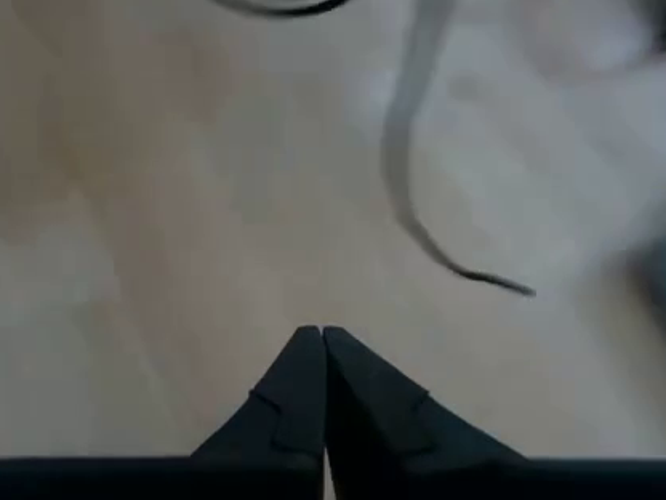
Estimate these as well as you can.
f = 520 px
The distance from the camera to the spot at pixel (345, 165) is 197 mm.
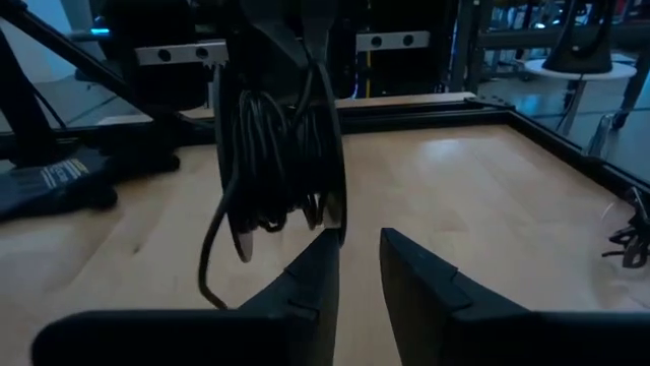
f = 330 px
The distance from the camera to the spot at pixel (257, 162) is 112 mm.
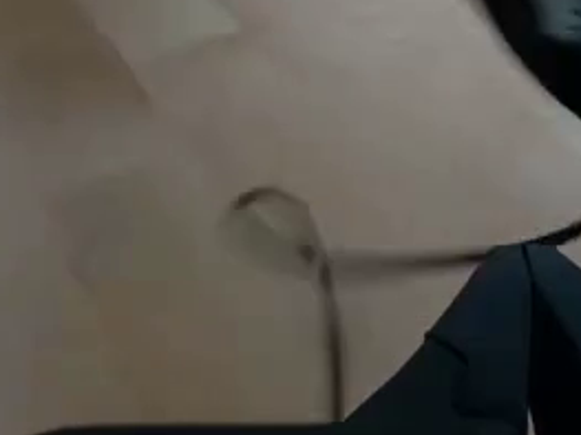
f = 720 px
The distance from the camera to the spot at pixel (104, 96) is 255 mm.
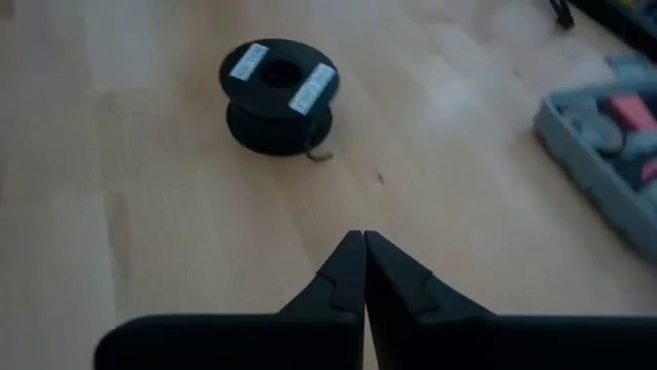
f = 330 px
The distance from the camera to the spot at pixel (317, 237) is 174 mm.
